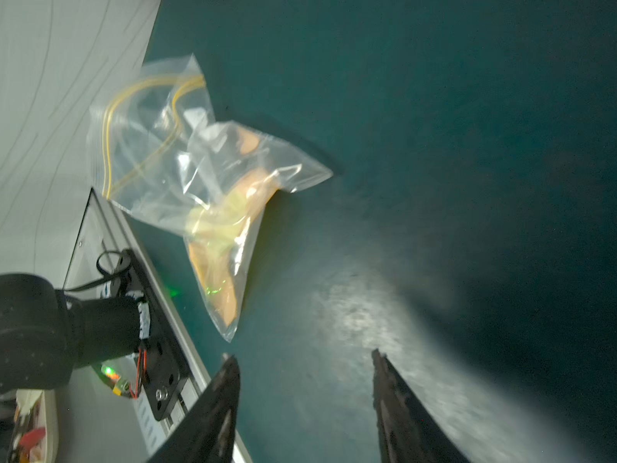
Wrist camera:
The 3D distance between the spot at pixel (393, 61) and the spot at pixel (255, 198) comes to 12.3 centimeters.
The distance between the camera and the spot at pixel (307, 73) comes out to 19.5 centimeters.
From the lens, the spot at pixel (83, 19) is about 35.0 centimeters away.
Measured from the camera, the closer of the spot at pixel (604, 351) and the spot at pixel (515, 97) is the spot at pixel (604, 351).
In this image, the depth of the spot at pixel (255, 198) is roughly 19.6 centimeters.
